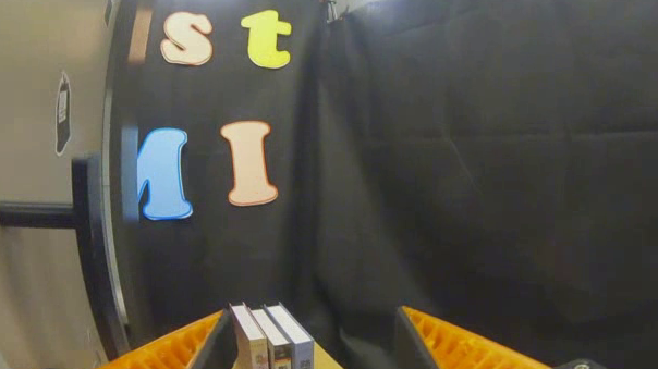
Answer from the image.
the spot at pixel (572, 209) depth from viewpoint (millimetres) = 590
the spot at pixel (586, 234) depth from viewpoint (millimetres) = 562
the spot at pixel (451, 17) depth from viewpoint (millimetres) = 821
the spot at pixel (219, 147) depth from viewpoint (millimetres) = 1169
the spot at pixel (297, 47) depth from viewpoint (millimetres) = 1291
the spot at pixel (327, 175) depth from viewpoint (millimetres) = 1246
